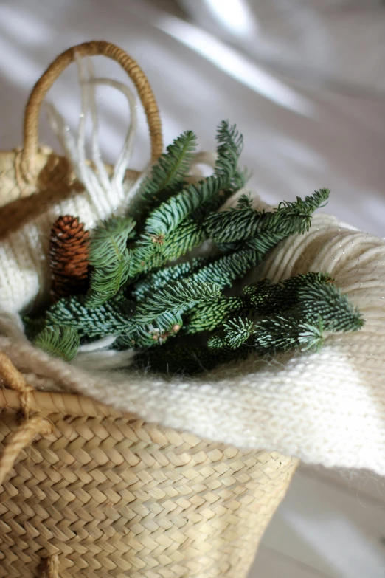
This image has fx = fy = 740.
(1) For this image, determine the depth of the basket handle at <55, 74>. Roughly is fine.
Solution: 80 centimeters
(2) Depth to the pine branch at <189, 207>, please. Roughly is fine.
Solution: 72 centimeters
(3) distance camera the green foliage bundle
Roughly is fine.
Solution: 67 centimeters
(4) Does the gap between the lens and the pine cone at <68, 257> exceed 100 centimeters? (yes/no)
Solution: no
